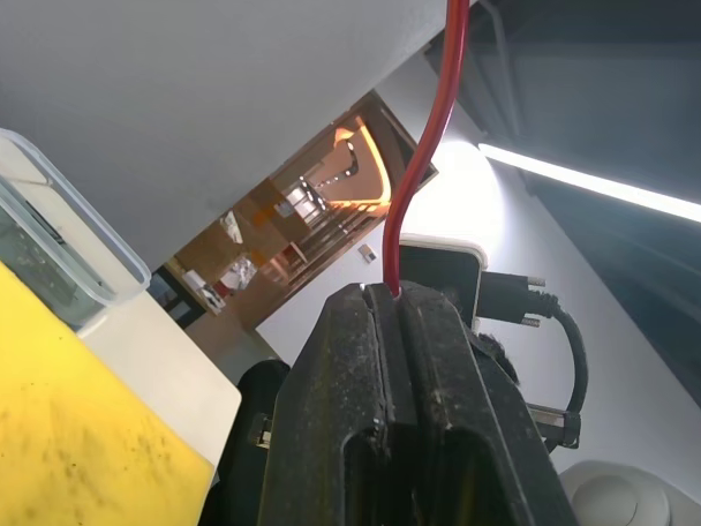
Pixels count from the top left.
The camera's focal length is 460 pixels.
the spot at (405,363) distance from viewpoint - 7 centimetres
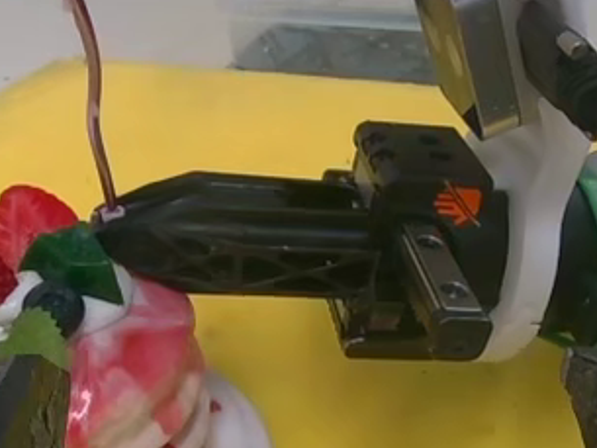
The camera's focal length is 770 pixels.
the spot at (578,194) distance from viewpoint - 21 centimetres
